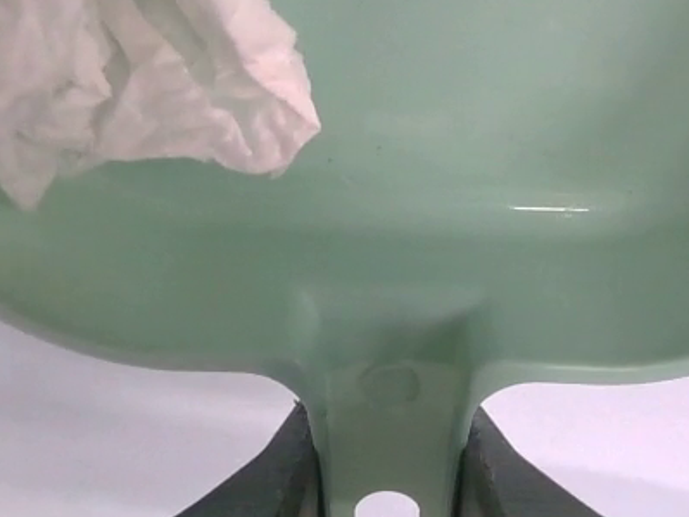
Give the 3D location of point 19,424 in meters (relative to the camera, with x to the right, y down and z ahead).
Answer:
(-0.114, 0.059, 0.242)

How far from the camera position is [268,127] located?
0.315ft

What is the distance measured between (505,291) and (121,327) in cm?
6.0

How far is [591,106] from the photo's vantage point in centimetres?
11.1

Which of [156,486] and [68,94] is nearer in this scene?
[68,94]

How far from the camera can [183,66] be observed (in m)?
0.09

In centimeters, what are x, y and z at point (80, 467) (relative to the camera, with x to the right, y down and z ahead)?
(-10.0, 7.9, 25.8)

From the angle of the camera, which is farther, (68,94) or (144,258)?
(144,258)

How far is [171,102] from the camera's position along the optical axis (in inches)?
3.63

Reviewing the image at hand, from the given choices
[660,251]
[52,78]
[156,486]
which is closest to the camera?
[52,78]

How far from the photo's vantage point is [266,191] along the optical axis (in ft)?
0.39

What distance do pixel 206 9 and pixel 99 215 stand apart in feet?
0.13

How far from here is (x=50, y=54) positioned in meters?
0.09

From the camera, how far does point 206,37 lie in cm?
8.9

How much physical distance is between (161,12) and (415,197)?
2.02 inches

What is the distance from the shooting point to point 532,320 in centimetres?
10.5

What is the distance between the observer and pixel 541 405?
0.730 ft

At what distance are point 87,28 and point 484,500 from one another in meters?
0.08

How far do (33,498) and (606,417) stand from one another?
0.739 ft

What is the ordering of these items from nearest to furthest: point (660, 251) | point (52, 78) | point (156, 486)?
1. point (52, 78)
2. point (660, 251)
3. point (156, 486)

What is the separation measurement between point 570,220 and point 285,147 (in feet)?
0.17

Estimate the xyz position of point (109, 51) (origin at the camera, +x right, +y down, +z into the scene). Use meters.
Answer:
(-0.029, -0.026, 0.089)

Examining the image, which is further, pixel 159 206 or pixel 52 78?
pixel 159 206
